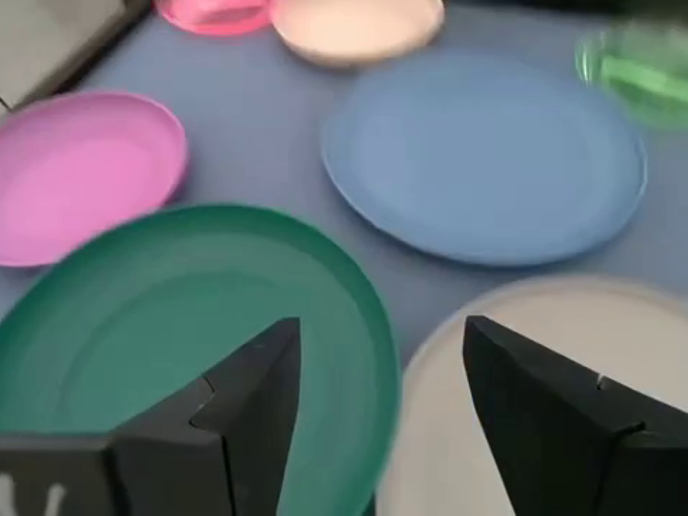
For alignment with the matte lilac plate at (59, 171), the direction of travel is left.
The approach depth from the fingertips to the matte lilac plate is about 31.0 cm.
